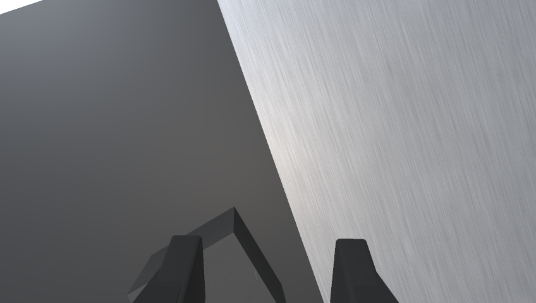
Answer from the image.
What's the spacing between the jaw tips and the cube near 225,264?
A: 11 centimeters B: 3 centimeters C: 24 centimeters D: 5 centimeters
D
What's the spacing between the jaw tips and point 47,164?
A: 42 centimeters B: 24 centimeters C: 13 centimeters
C
What's the spacing between the jaw tips and point 528,249?
A: 17 centimeters B: 12 centimeters
A
What's the spacing between the jaw tips and point 428,35?
A: 7 centimeters B: 3 centimeters C: 1 centimeter D: 14 centimeters
D
